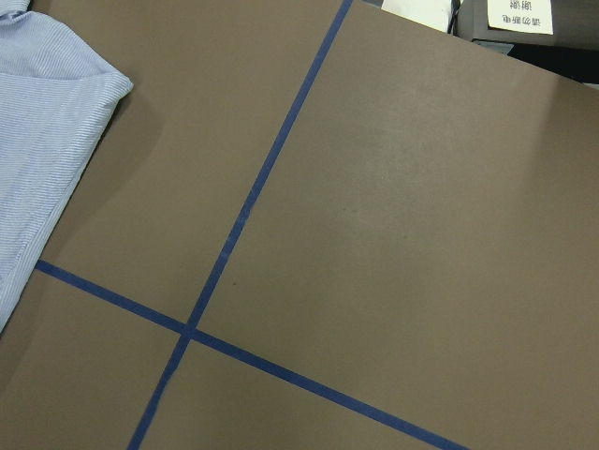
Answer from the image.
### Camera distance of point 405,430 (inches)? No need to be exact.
~15 inches.

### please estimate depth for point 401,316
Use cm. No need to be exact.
~41 centimeters.

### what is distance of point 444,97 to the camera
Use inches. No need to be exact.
~18 inches.

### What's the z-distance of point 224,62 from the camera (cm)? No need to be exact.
~47 centimeters.

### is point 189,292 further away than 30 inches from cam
No.

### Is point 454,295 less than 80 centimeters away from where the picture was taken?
Yes.

